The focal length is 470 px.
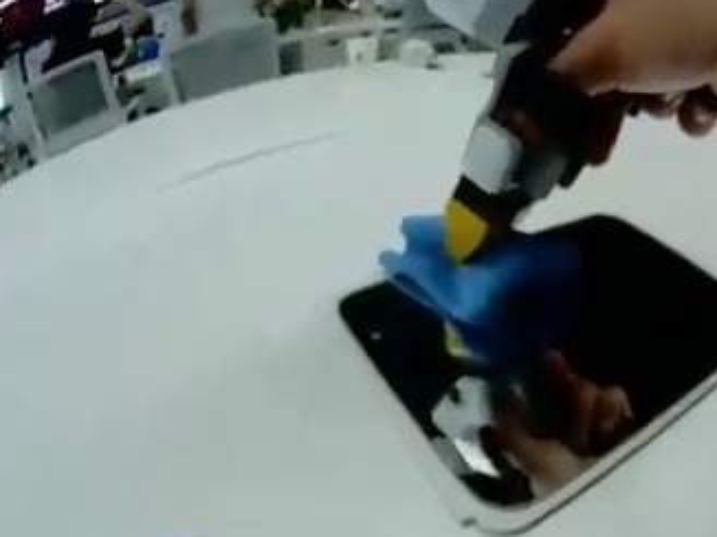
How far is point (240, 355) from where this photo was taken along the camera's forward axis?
257mm

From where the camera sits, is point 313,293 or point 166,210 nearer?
point 313,293

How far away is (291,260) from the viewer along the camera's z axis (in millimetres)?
336

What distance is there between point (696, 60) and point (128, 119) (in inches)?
98.99

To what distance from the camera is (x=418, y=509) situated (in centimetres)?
16.4

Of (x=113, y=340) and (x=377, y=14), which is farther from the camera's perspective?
(x=377, y=14)

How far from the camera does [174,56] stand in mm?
1596

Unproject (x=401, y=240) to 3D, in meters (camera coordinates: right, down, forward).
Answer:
(0.031, -0.020, 0.338)

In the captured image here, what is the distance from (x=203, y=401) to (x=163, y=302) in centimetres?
11.3

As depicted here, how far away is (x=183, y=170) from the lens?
0.573m

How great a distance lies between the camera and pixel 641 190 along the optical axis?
38.8 cm

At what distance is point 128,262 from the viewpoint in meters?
0.382

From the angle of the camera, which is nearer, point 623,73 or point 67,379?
point 623,73

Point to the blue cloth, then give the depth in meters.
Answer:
(493, 278), 0.227 meters

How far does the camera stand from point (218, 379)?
9.57 inches

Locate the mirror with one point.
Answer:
(616, 351)

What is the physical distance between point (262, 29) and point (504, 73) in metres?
1.804

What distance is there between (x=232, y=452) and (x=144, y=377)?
0.296 ft

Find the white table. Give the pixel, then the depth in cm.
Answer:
(130, 384), 25.0 cm

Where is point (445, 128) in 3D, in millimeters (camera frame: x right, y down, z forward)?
(104, -182, 577)
